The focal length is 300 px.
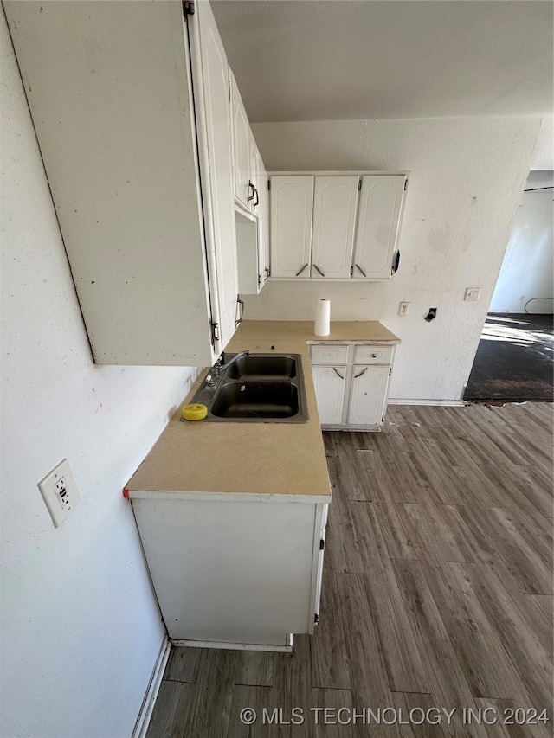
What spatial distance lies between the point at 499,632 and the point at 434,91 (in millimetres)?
2887

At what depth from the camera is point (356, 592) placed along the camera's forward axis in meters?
1.44

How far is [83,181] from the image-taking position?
2.08 feet

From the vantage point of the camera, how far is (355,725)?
3.46ft

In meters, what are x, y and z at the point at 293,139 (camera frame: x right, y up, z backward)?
(0.13, 1.79, -2.32)

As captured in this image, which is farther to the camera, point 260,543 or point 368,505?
point 368,505

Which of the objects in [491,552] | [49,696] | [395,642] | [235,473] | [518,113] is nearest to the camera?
[49,696]

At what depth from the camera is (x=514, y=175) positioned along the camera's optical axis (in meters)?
2.36

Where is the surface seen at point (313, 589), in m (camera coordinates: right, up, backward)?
(0.13, -0.81, -1.08)

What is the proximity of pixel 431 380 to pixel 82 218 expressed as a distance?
3118mm

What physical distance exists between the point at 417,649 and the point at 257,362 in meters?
1.60

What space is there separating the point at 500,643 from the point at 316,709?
32.9 inches

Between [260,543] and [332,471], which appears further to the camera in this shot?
[332,471]

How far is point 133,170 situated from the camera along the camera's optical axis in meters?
0.63

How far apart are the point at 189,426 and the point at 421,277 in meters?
2.42

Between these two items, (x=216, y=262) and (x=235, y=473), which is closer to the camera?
(x=216, y=262)

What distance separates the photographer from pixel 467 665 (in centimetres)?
120

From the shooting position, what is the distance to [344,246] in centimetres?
233

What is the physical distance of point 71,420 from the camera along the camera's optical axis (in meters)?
0.70

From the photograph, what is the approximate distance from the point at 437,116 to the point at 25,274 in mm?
2878

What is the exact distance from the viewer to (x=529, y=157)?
229cm

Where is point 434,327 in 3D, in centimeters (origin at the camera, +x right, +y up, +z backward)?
(150, 39, -282)

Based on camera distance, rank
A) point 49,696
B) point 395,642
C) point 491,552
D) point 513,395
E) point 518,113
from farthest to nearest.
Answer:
point 513,395, point 518,113, point 491,552, point 395,642, point 49,696
